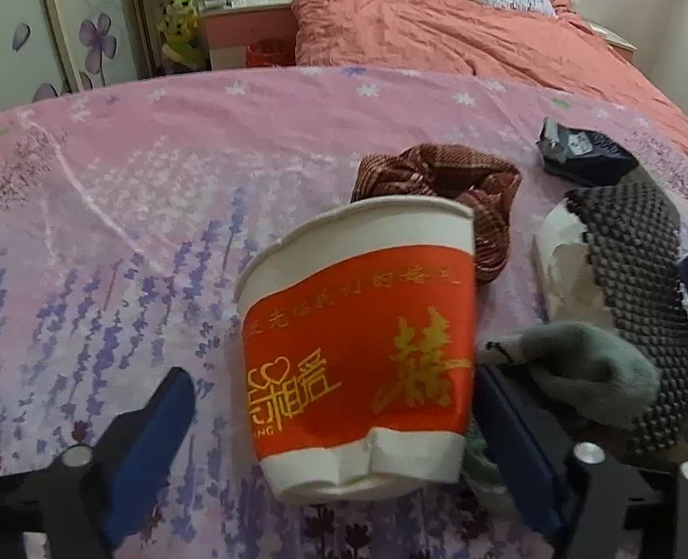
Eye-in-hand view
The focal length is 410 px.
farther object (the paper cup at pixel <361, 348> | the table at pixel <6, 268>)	table
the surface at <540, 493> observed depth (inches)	2.7
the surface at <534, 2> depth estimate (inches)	60.5
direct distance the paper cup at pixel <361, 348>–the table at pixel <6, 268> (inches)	9.0
